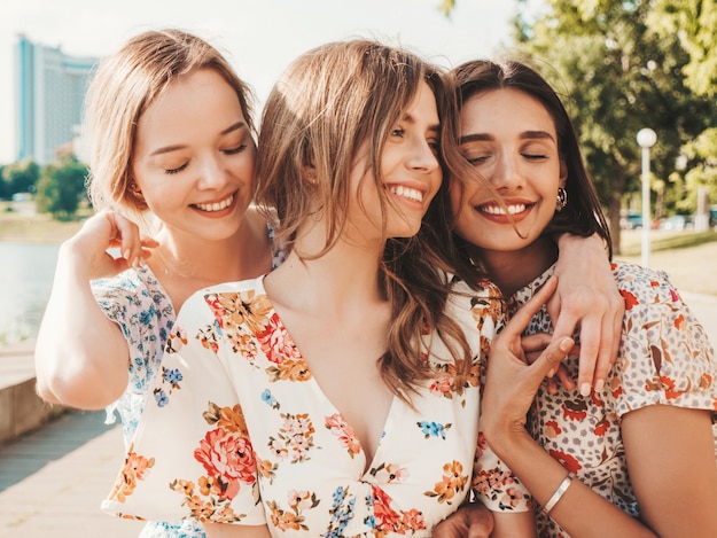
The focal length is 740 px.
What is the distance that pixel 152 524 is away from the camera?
2339 mm

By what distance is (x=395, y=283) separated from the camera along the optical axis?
2.30 m

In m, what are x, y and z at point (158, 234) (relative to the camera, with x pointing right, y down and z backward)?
(-0.77, -0.13, -2.85)

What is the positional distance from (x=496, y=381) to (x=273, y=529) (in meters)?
0.71

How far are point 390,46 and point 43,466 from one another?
434cm

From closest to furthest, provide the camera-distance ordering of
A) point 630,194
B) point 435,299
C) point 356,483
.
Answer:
point 356,483 < point 435,299 < point 630,194

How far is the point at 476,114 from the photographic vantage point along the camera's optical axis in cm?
230

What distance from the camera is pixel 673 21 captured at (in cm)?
892

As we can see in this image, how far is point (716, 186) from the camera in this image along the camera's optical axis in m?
14.4

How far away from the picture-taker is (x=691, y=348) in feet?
6.60

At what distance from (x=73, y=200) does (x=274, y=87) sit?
1363 centimetres

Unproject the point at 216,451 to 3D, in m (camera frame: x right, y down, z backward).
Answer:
(-0.37, 0.47, -1.90)

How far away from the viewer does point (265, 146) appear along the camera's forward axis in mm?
2258

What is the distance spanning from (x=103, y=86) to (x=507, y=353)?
5.17ft

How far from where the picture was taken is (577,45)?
23.9 m

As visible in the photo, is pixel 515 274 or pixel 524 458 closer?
pixel 524 458

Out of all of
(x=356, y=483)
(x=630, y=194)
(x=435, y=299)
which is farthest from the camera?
(x=630, y=194)

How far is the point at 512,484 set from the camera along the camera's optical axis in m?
2.08

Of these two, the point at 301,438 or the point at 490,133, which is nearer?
the point at 301,438

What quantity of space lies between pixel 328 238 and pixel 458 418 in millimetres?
620

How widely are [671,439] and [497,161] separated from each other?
94 centimetres

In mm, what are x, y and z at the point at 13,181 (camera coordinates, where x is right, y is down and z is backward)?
(-15817, -3994, -33831)

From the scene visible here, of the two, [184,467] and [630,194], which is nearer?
[184,467]
